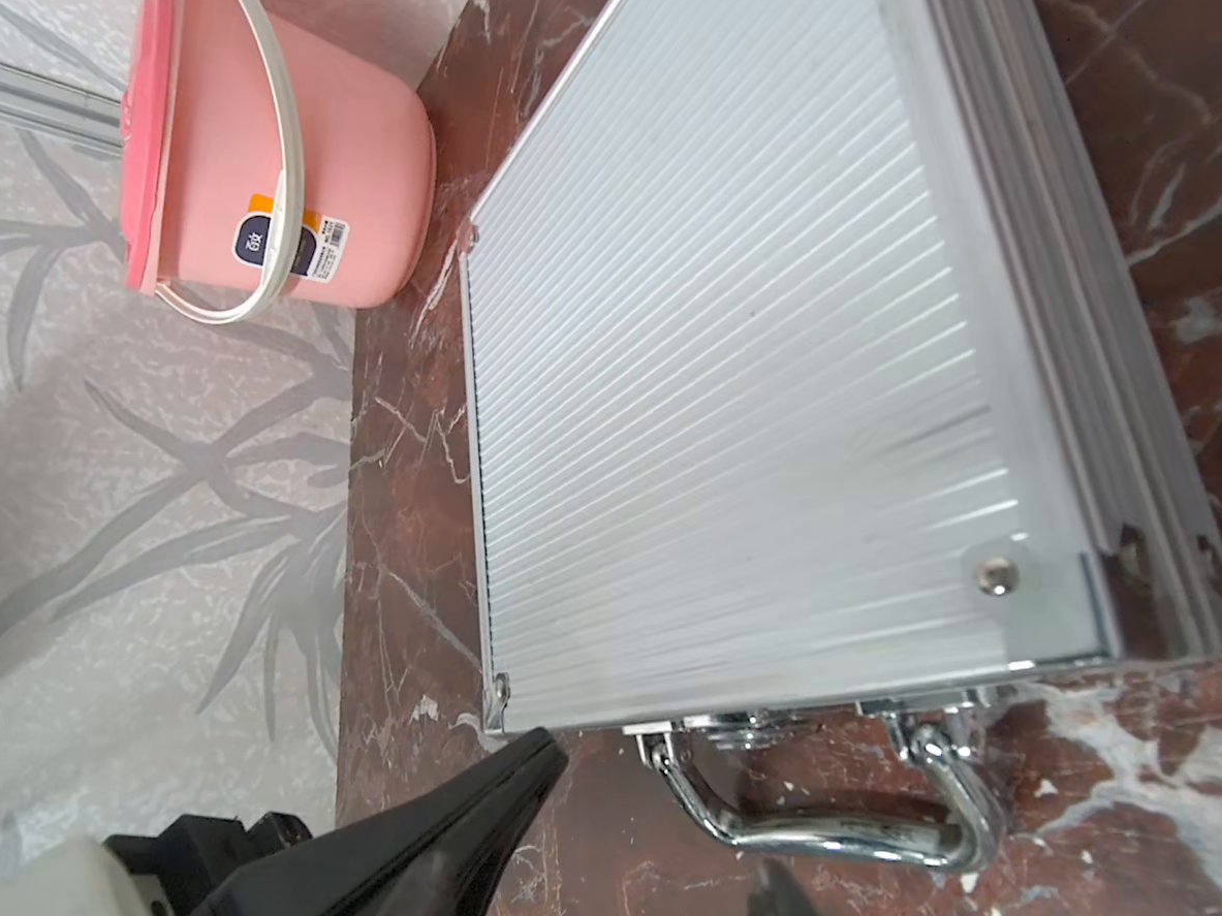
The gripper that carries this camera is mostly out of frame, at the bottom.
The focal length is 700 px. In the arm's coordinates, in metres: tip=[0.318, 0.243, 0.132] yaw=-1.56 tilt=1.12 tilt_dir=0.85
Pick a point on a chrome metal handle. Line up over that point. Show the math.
Chrome metal handle: pixel (953, 845)
Going straight down, the gripper lands at: (1042, 786)
Gap right in the picture ≈ -0.018 m
Gap up in the picture ≈ -0.015 m
Picture right, in the arm's axes = (cos(yaw), sin(yaw)) = (cos(-1.56), sin(-1.56)) = (0.011, -1.000)
Picture up, in the arm's axes = (-sin(yaw), cos(yaw)) = (1.000, 0.011)
Move = gap right × picture right + gap up × picture up = -0.018 × (0.011, -1.000) + (-0.015) × (1.000, 0.011) = (-0.015, 0.018) m
New position = tip + move = (0.318, 0.243) + (-0.015, 0.018) = (0.303, 0.261) m
Distance to move = √((-0.015)² + 0.018²) = 0.023 m
Lined up to begin with (within 0.02 m)? 0.023 ≥ 0.02, so no
